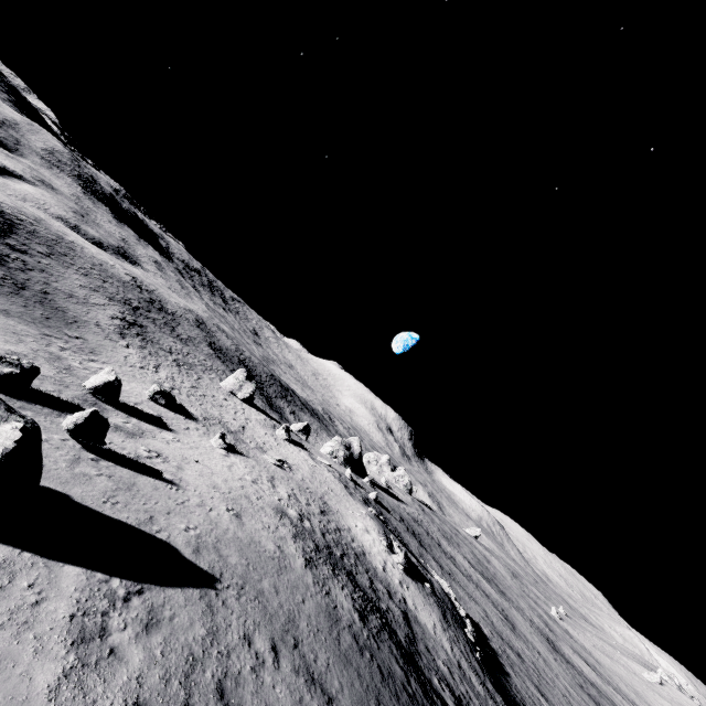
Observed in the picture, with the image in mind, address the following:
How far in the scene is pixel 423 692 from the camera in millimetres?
15891

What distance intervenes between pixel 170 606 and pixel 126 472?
24.4ft

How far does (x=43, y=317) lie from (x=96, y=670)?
4029 cm

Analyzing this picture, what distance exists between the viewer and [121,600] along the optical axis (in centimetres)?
877

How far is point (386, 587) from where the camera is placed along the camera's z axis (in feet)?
83.9

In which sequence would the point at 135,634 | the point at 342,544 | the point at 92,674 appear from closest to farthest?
the point at 92,674, the point at 135,634, the point at 342,544

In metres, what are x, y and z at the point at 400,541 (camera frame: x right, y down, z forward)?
(5.99, 23.49, 44.09)

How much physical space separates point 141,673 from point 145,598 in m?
2.13

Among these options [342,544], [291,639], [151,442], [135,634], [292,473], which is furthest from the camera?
[292,473]

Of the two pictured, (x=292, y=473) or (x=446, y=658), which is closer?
(x=446, y=658)

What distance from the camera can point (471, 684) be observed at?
913 inches

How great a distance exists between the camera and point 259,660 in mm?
10031

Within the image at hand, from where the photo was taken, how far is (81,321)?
41844mm

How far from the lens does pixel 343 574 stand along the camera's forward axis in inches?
832

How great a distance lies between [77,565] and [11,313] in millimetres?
33675

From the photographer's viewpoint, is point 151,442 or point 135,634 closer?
point 135,634

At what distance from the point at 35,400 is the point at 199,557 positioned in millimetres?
12828

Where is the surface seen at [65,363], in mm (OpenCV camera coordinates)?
(-23875, 871, 29328)

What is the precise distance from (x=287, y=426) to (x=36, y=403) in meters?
39.1

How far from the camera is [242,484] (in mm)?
23828

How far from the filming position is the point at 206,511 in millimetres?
16156

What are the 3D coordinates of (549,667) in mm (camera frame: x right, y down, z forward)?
(29599, 47342, 53062)
